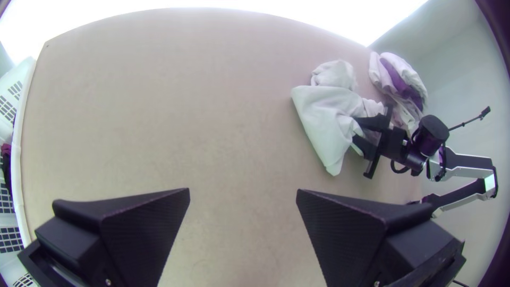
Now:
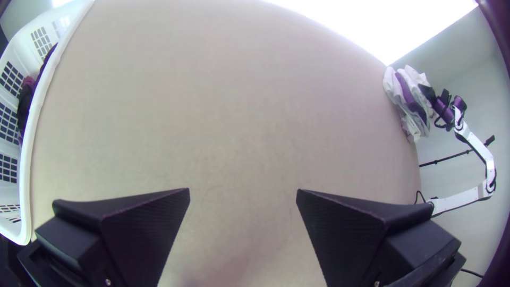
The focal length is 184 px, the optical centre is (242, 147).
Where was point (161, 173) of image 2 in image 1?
hidden
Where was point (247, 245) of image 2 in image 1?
out of view
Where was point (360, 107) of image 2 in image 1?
hidden
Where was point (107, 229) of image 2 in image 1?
on the gripper
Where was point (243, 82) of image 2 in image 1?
[205, 139]
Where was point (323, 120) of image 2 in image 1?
[306, 153]
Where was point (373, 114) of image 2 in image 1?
hidden
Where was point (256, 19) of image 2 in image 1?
[212, 39]
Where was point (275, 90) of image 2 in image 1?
[245, 136]
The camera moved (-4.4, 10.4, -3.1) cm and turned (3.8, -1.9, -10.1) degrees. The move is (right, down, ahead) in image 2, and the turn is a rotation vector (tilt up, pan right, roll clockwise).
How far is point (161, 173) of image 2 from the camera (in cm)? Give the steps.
In image 1: hidden, so can't triangulate
Estimated depth ~ 21.1 cm
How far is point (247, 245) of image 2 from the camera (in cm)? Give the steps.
In image 1: out of view, so can't triangulate
Estimated depth ~ 22.4 cm
